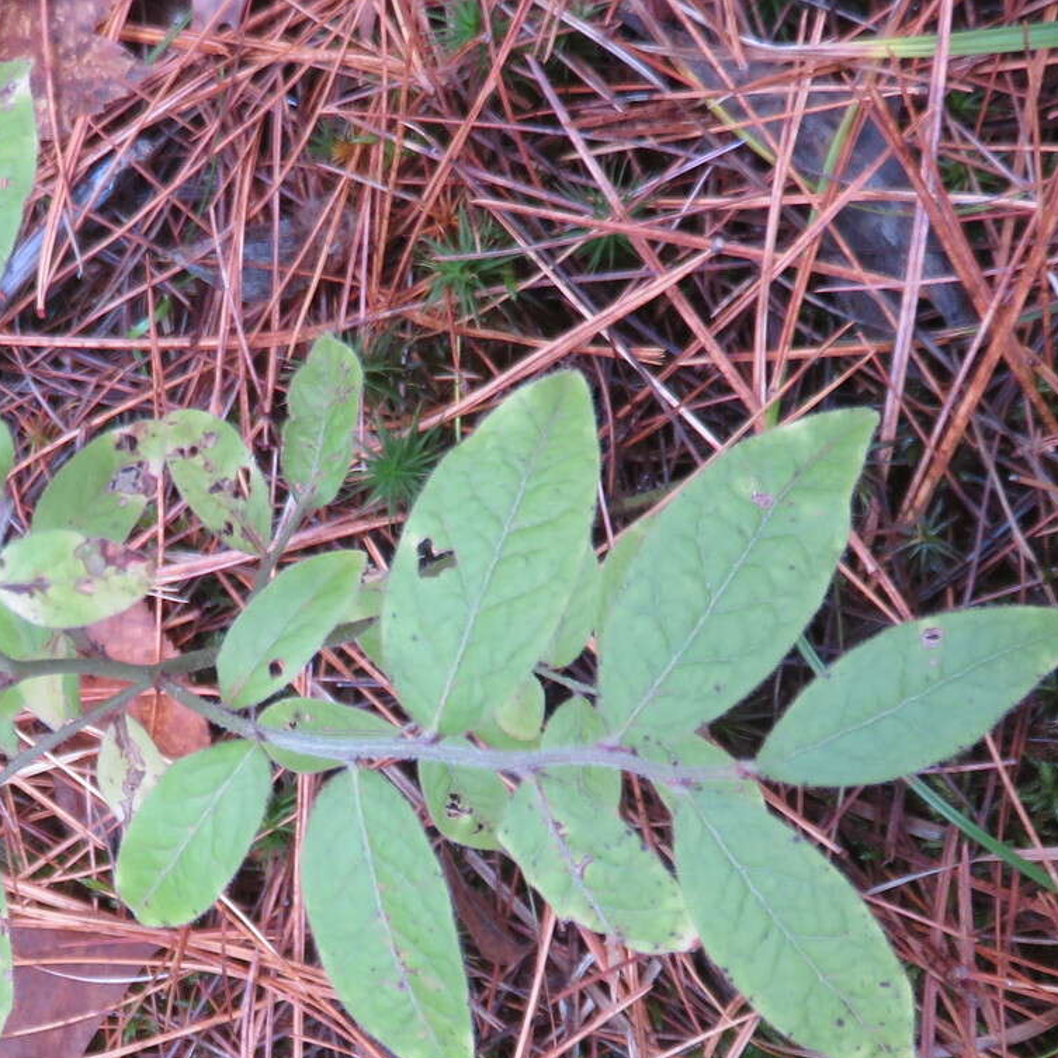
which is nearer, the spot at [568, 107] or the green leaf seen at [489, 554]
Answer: The green leaf seen at [489, 554], I think.
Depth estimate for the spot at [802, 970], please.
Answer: The spot at [802, 970] sits about 23.8 cm away.
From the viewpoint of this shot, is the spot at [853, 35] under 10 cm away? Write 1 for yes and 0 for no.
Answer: 0
